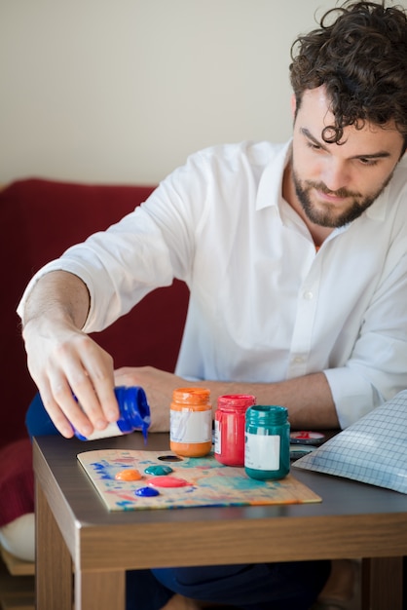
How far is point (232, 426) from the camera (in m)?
1.13
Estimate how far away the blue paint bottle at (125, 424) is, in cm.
101.5
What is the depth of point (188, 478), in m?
1.03
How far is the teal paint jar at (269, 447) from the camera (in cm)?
105.2
